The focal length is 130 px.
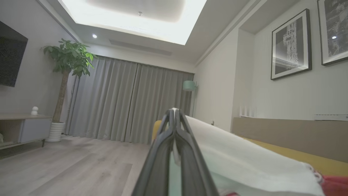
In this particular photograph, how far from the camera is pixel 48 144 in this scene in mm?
2173

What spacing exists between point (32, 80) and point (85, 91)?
1.176 metres

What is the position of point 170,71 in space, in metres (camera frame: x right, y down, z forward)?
(-0.071, -0.863, 3.595)

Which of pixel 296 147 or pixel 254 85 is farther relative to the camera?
pixel 254 85

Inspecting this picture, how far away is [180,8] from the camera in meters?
2.037

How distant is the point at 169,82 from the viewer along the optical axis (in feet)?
11.683

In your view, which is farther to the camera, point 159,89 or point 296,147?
point 159,89

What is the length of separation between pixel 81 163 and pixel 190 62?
318.5cm

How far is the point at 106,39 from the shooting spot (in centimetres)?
305.7

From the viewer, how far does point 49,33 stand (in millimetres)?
2150

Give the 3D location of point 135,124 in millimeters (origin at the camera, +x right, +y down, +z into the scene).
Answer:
(-965, 526, 3319)

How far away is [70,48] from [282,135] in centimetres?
329.7

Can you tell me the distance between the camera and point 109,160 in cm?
193.6

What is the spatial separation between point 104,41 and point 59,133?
223.5 centimetres

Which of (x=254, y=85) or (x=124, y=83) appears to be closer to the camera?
(x=254, y=85)

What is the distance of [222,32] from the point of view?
2.253 metres

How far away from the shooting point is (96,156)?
2.015 metres
